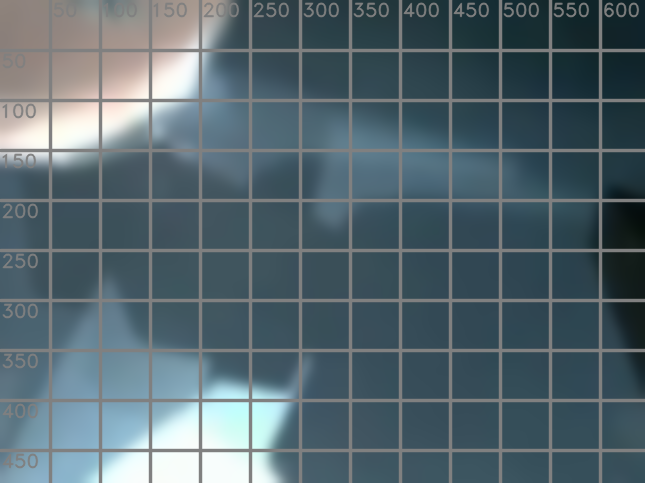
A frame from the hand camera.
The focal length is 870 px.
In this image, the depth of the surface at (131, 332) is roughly 6.1 in.
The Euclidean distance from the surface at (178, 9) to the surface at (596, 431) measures 3.5 in.
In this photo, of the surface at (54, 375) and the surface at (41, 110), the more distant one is the surface at (54, 375).
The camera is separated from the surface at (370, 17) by 5.6 in.
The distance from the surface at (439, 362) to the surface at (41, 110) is 2.8 in.
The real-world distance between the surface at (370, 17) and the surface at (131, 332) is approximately 2.7 in.
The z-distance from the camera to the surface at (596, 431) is 5.4 in.
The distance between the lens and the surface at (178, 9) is 5.2 in.
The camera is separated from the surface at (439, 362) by 5.6 in.
